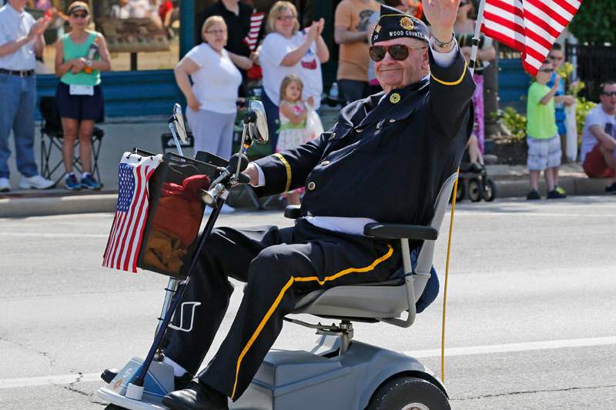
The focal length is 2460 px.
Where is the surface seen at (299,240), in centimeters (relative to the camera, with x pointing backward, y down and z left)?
(-1015, 15, 3)

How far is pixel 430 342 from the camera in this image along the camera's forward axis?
13594mm

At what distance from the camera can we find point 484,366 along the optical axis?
1268 centimetres

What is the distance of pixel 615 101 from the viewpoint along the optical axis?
1167 inches

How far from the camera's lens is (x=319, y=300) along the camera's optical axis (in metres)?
9.39

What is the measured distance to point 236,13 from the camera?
93.9ft

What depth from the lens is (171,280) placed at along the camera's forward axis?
31.3ft

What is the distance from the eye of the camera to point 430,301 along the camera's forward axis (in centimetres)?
1003

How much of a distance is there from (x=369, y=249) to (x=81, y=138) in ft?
54.2

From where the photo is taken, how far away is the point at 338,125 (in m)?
10.6

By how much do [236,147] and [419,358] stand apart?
14.3 meters

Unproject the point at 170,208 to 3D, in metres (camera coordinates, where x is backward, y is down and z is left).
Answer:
(-9.20, 0.01, 0.51)

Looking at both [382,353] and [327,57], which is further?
[327,57]

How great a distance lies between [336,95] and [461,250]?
488 inches

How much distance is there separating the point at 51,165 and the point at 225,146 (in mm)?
3698

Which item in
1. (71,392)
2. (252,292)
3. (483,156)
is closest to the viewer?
(252,292)

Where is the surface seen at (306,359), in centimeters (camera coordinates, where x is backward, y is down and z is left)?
(-974, 61, 1)

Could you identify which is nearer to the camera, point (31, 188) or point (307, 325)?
point (307, 325)

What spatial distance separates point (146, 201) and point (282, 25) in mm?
16750

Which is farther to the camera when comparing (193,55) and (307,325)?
(193,55)

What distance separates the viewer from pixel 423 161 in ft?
32.2

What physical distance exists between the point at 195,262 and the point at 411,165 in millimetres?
965

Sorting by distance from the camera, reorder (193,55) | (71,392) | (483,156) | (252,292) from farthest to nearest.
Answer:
(483,156) → (193,55) → (71,392) → (252,292)
